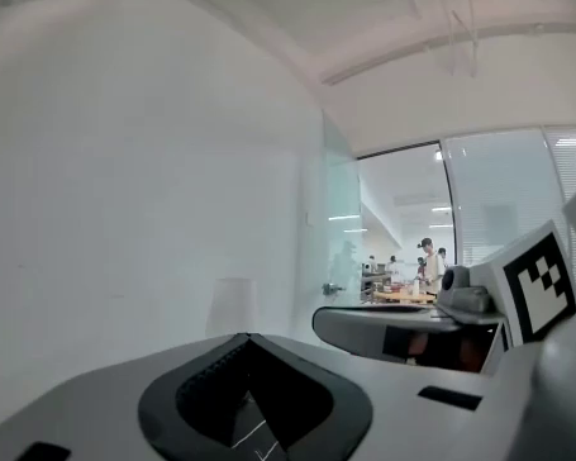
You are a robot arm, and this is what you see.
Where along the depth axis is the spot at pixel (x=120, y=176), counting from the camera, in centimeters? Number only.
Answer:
42.7
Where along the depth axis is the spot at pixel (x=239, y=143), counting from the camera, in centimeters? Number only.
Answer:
82.9
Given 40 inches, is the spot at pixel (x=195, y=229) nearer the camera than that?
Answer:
yes
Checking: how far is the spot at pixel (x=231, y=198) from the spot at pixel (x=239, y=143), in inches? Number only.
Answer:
11.0
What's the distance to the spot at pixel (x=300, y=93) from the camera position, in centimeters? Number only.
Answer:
135.9
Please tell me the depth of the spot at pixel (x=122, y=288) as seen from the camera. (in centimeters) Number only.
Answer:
40.9
